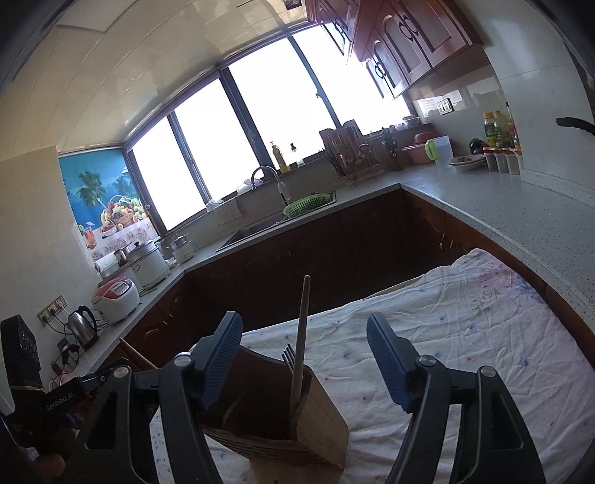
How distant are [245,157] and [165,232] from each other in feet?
3.839

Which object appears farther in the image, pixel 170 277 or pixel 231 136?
pixel 231 136

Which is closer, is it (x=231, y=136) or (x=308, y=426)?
(x=308, y=426)

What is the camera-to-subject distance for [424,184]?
83.2 centimetres

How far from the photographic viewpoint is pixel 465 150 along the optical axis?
3.363ft

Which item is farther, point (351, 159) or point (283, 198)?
point (283, 198)

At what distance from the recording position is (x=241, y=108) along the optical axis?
5.221 feet

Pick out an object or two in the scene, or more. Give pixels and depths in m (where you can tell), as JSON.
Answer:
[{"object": "kettle", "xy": [84, 328]}, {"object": "cloth", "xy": [465, 335], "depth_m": 0.260}, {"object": "holder", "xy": [324, 413], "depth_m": 0.177}]

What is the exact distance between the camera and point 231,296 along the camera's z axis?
1421mm

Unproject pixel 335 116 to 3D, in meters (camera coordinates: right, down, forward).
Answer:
(0.259, -1.090, 1.552)

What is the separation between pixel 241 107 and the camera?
158.8 centimetres

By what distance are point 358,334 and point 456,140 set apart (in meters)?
1.416

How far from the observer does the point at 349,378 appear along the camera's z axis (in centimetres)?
30.2

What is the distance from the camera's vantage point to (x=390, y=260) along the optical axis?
1.208 metres

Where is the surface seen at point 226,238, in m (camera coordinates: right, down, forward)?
(-0.582, -0.128, 1.688)

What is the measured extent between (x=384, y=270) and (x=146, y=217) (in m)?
2.242

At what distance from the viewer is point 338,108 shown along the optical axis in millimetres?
1532

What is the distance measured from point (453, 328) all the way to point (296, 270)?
1048 mm
